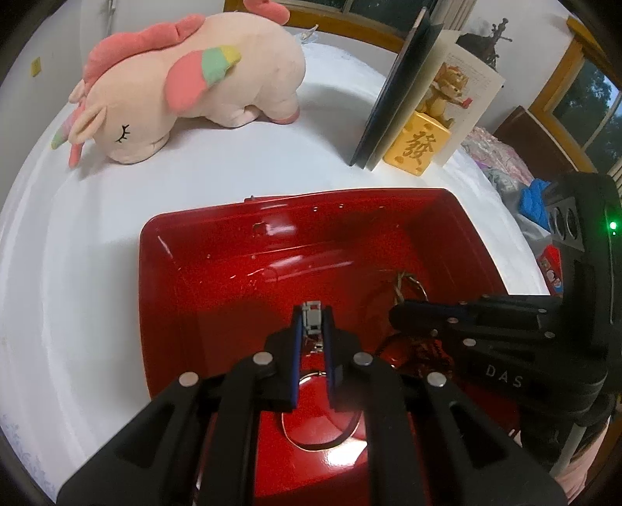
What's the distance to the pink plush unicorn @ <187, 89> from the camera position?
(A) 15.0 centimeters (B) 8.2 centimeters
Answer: A
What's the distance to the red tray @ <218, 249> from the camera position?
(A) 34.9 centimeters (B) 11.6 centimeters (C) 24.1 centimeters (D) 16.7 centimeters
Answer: D
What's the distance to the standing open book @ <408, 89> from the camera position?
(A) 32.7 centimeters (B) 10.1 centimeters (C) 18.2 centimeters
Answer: C
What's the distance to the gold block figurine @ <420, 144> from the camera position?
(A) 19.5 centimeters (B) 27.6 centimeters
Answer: B
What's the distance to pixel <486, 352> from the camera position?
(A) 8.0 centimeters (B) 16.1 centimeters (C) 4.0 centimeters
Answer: A
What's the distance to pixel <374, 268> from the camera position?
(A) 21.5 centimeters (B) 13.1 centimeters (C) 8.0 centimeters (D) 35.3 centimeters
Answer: A
